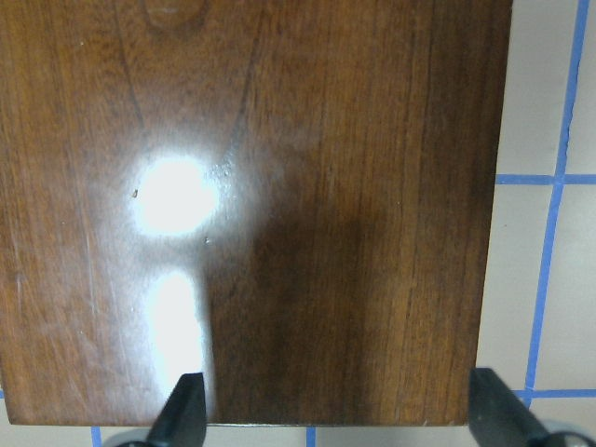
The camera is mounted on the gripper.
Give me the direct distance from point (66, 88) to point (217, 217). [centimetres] approx. 9.1 cm
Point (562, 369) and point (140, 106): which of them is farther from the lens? point (562, 369)
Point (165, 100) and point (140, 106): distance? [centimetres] approx. 1.2 cm
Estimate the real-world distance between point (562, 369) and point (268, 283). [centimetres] approx. 41.7 cm
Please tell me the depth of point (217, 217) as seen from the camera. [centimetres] approx. 21.5 cm
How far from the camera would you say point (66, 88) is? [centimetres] approx. 20.0 cm
